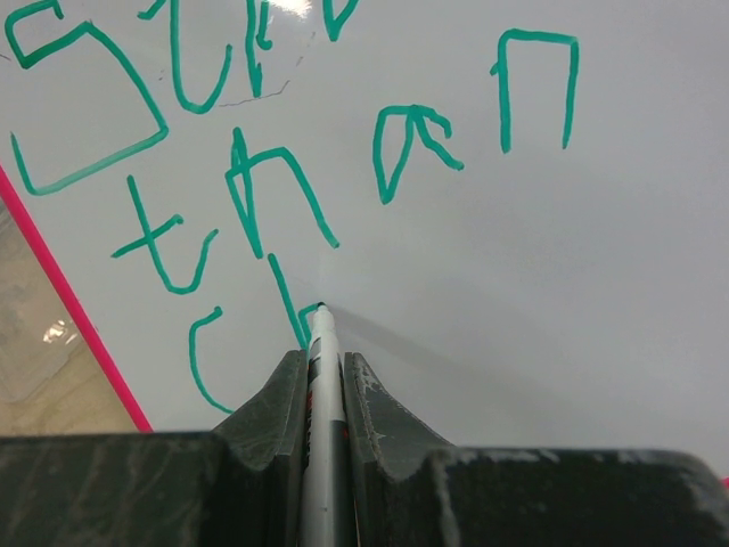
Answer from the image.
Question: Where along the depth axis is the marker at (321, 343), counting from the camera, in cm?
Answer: The estimated depth of the marker at (321, 343) from the camera is 14.2 centimeters.

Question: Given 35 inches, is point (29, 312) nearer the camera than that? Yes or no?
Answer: Yes

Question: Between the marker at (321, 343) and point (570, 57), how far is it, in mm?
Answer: The estimated distance from the marker at (321, 343) to point (570, 57) is 124 millimeters.

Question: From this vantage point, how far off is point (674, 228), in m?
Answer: Point (674, 228) lies at roughly 0.191 meters from the camera.

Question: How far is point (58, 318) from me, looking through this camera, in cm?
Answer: In camera coordinates, point (58, 318) has a depth of 35.6 centimeters.

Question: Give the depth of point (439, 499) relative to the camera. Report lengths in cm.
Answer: Looking through the camera, point (439, 499) is about 3.4 centimeters away.

